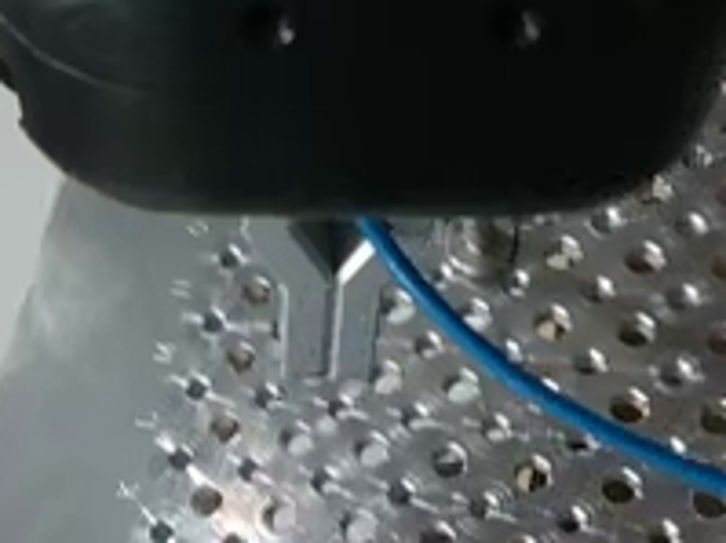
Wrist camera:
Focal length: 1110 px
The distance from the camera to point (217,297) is 31.0 centimetres.
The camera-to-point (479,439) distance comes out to 28.0 centimetres.
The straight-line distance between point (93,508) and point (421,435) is 8.9 centimetres.
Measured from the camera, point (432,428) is 28.4 centimetres away.
